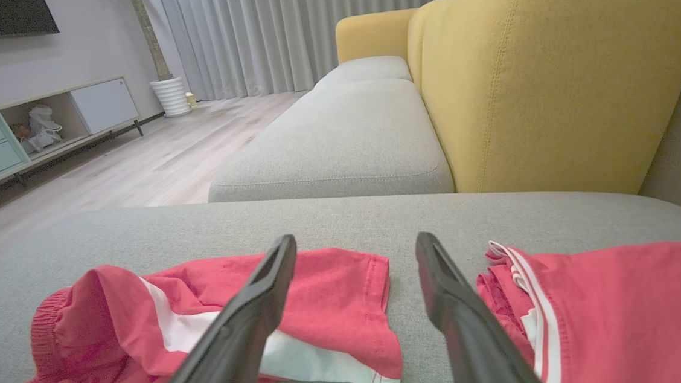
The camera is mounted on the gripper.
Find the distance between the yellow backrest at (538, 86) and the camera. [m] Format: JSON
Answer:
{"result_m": 0.44}
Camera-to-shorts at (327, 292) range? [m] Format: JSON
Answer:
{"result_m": 0.24}
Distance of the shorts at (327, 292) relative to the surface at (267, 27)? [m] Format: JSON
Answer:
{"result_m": 3.97}
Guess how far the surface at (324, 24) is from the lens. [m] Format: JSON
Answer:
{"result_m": 3.51}
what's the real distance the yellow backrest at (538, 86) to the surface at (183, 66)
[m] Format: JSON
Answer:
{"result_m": 4.36}
